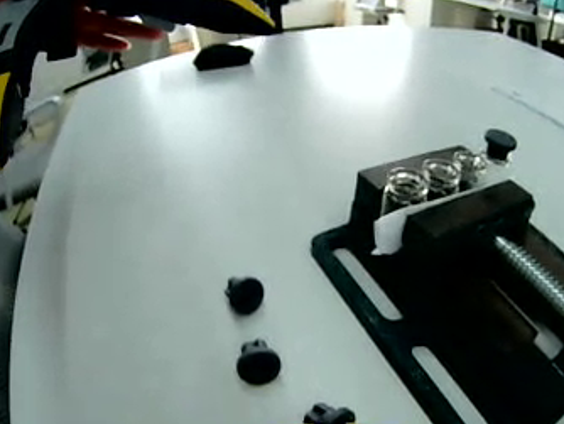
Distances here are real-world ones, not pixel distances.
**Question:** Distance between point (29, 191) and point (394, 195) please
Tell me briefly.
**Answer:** 1363 mm or so.

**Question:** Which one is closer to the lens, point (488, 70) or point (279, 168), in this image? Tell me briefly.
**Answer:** That would be point (279, 168).

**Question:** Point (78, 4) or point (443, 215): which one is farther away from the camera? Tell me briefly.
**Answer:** Point (78, 4).

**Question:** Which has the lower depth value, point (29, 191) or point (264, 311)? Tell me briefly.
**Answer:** Point (264, 311) is in front.

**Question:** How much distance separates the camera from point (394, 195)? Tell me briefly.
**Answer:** Approximately 160 mm.

